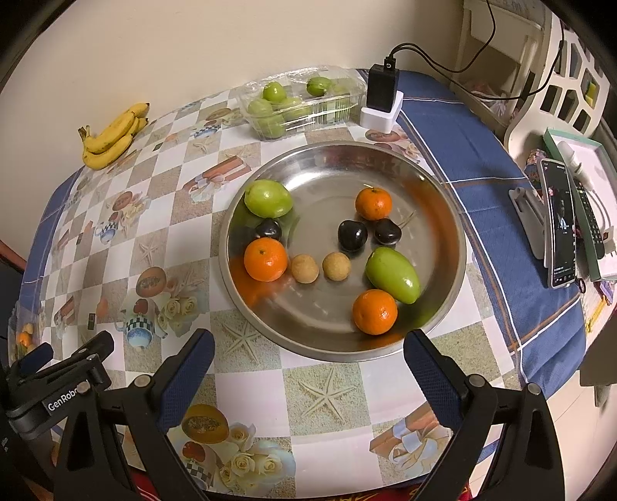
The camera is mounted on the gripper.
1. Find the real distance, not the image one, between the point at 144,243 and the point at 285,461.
30.4 centimetres.
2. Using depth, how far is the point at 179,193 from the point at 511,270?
44.3 centimetres.
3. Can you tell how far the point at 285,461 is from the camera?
14.6 centimetres.
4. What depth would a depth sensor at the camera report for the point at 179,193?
29.1 centimetres.
